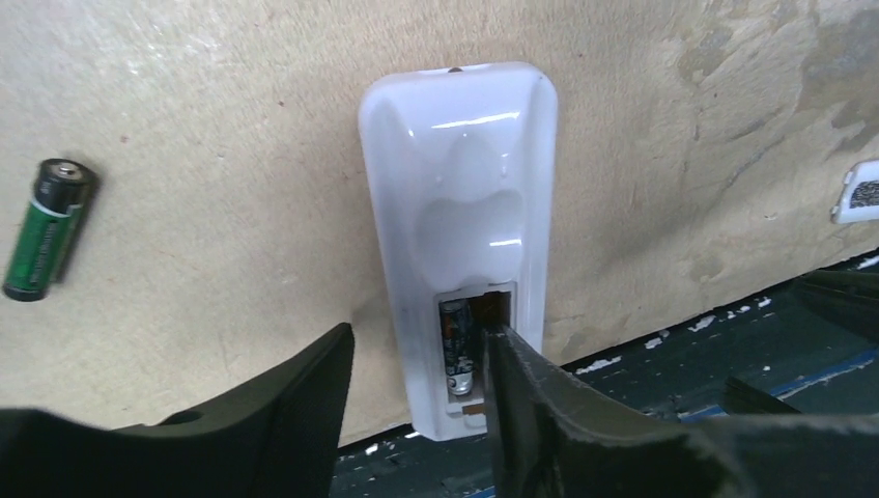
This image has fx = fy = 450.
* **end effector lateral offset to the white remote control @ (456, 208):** 1.1 centimeters right
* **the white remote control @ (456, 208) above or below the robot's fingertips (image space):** above
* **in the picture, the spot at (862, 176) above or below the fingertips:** above
